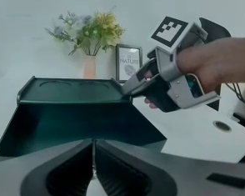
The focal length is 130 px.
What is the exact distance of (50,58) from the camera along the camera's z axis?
19.82 inches

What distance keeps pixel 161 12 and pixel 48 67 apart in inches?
27.58

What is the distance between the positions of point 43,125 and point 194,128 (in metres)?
0.386

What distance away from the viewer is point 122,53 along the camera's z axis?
0.625 meters

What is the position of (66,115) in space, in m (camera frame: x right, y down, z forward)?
(-0.112, 0.039, 0.243)

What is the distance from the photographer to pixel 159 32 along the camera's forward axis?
8.25 inches

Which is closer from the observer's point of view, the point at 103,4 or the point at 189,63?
the point at 189,63

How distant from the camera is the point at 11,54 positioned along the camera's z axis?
1.365 ft

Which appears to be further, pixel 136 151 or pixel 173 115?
pixel 173 115

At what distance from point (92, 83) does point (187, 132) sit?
29.3 cm

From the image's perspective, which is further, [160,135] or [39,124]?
[39,124]

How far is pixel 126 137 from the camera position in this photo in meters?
0.266

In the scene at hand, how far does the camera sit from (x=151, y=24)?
64.3 cm

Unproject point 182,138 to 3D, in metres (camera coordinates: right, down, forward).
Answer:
(0.148, 0.100, 0.304)

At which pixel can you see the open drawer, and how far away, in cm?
(71,129), 24.8 cm

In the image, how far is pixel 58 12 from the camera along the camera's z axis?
1.422ft

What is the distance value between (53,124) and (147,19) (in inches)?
26.79

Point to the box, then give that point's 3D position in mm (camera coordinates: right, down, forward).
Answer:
(71, 90), at (-118, -16, 279)

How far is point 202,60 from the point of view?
17.5 cm
